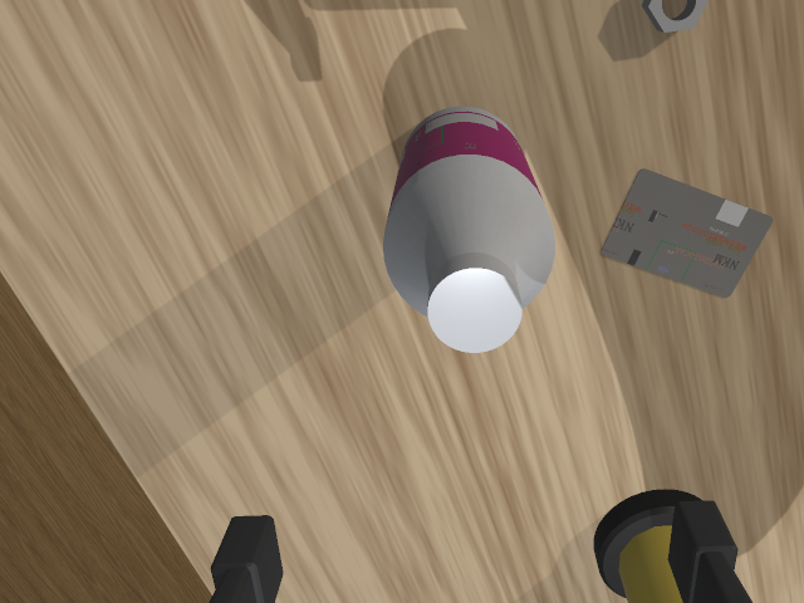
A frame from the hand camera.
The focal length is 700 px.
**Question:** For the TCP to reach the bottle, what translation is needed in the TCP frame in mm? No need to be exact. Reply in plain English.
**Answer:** 1 mm left, 36 mm up and 106 mm forward to reach the bottle.

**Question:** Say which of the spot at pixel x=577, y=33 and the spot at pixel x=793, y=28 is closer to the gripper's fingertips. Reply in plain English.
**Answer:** closer: the spot at pixel x=577, y=33

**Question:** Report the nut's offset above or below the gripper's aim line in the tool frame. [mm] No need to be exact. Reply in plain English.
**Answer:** Target offset 94 mm up.

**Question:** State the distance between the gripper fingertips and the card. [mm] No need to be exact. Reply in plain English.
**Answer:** That's about 285 mm.

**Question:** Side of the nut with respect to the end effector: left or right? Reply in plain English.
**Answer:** Right.

